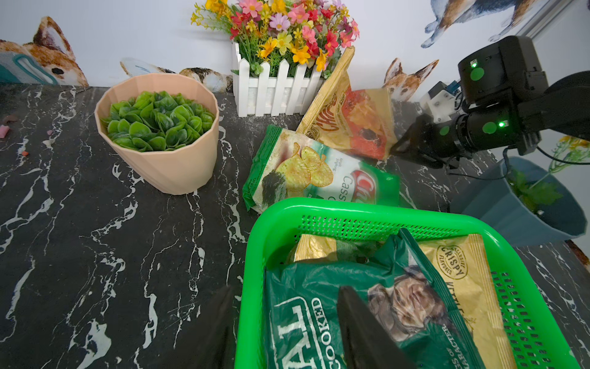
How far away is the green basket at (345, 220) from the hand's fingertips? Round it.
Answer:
The green basket is located 20 centimeters from the end effector's fingertips.
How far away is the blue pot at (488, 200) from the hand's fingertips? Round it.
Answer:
The blue pot is located 42 centimeters from the end effector's fingertips.
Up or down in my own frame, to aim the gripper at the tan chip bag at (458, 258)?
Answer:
In the gripper frame, the vertical direction toward the tan chip bag at (458, 258) is down.
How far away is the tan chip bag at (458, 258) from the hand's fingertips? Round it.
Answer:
The tan chip bag at (458, 258) is located 31 centimeters from the end effector's fingertips.
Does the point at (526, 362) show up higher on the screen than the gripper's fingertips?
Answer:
No.
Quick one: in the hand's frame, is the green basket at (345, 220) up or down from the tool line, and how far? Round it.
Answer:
The up/down offset of the green basket at (345, 220) from the tool axis, in the gripper frame, is 8 centimeters down.
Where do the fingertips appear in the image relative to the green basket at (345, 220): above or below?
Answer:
In the image, the fingertips are below the green basket at (345, 220).
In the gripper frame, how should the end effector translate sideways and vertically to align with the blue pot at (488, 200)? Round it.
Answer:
To center the blue pot at (488, 200) on the tool axis, the gripper moves 33 centimeters right and 10 centimeters down.
